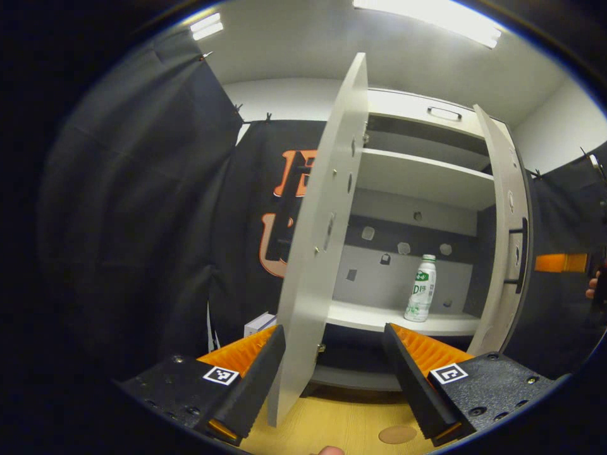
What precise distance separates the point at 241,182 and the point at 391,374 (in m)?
1.12

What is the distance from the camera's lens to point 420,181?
1.723 ft

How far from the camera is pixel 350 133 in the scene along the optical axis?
0.27m

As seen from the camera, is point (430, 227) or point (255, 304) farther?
point (255, 304)

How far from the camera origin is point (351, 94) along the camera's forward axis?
0.740 ft

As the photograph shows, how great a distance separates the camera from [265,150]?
1.06m

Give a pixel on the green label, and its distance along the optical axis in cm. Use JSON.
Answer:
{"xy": [421, 288], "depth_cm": 42.6}

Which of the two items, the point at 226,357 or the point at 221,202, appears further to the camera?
the point at 221,202

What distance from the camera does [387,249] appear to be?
2.145 feet

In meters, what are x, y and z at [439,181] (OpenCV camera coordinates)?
(0.393, -0.159, 0.484)

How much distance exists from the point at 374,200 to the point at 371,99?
408mm

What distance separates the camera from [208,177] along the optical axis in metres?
0.90

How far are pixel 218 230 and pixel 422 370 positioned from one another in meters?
1.02

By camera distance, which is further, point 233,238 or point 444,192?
point 233,238

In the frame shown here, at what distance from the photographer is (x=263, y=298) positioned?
3.028ft

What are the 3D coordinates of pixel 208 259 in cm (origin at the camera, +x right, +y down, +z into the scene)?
(-48.4, 17.6, 93.0)

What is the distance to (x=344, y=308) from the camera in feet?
1.68

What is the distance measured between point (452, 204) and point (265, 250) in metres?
0.84
